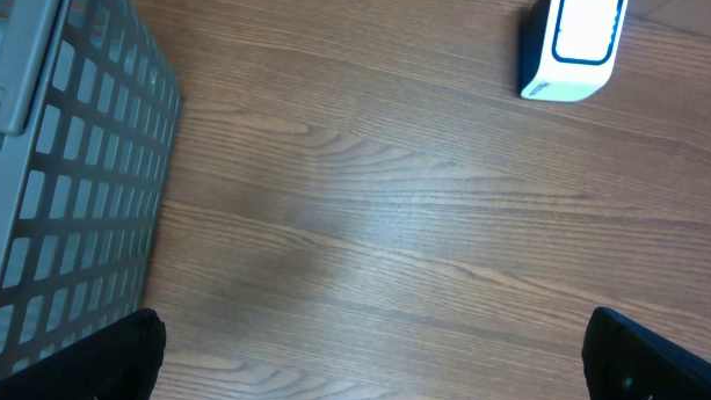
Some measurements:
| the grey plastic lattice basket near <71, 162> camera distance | 23.0 centimetres. |
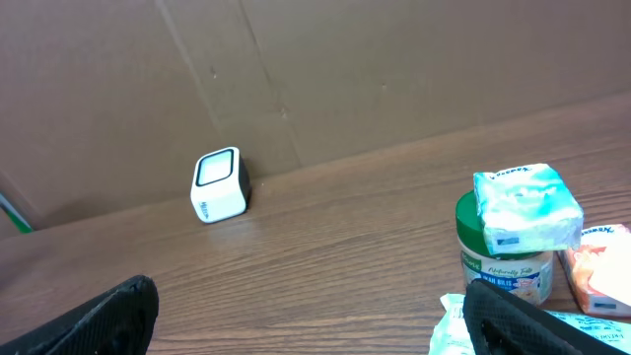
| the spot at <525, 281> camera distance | 22.1 centimetres. |
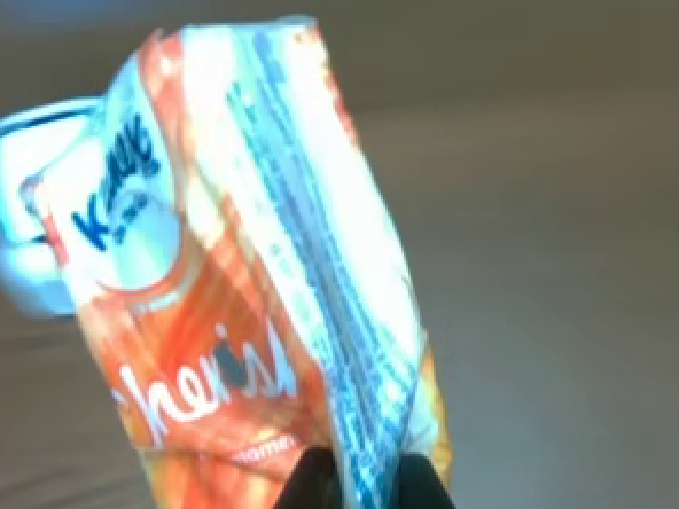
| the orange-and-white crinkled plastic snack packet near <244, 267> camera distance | 9.1 centimetres. |
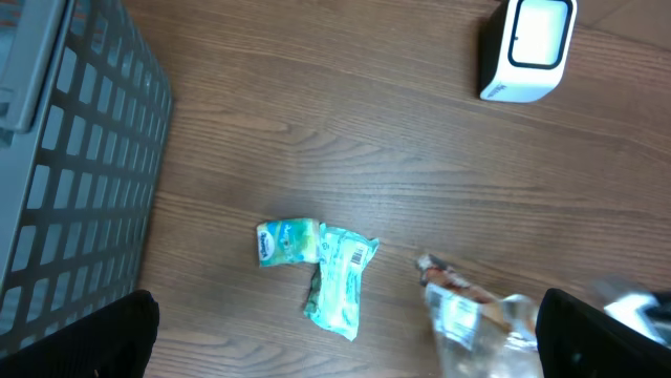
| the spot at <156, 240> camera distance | 42.7 centimetres. |
